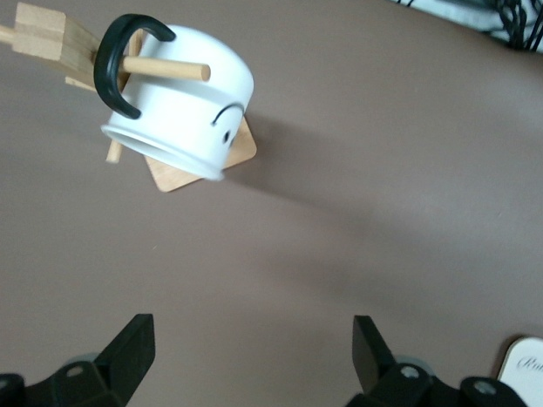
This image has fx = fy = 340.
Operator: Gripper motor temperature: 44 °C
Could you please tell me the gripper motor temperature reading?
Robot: 44 °C
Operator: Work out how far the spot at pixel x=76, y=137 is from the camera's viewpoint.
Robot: 51.5 cm
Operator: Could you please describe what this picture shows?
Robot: A white mug with a black handle and a simple drawn face hangs on a wooden mug rack, with two black gripper fingers at the bottom edge and a partly visible white object at the lower right.
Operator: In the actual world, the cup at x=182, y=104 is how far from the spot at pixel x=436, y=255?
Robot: 47.0 cm
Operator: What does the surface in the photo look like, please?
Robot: It is a plain, smooth, brownish-grey surface.
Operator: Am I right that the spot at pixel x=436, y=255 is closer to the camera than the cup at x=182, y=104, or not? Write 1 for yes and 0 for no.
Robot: 0
